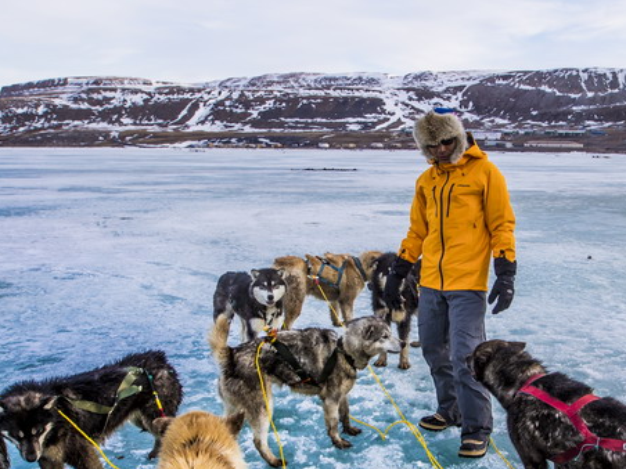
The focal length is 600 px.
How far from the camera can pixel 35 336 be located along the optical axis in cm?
854

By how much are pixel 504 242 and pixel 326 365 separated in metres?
1.92

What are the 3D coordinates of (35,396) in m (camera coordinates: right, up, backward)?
(-1.88, -1.18, -4.53)

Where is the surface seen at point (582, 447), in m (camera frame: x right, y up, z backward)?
(1.66, -1.31, -3.29)

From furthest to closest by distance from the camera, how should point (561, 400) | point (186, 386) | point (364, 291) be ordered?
point (364, 291)
point (186, 386)
point (561, 400)

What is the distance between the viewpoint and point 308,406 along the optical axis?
633 cm

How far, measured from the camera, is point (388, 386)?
22.0 ft

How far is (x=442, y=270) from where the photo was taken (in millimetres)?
5100

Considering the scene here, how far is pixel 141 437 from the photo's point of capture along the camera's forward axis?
575 centimetres

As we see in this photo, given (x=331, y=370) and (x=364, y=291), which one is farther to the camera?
(x=364, y=291)

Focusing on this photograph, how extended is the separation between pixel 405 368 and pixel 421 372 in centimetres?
26

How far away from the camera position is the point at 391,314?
682 cm

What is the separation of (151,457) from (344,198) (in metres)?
20.3

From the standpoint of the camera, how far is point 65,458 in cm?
462

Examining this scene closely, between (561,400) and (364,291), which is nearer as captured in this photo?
(561,400)

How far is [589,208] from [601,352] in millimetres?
16051

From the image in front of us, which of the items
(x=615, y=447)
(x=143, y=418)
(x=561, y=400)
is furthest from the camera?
(x=143, y=418)

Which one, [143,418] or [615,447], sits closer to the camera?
[615,447]

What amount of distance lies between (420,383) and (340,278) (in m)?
2.60

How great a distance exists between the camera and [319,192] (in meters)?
27.5

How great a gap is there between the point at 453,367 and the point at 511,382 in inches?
37.4

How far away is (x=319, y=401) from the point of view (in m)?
6.43

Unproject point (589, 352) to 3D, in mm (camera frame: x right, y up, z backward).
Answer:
(3375, -1415, -6640)
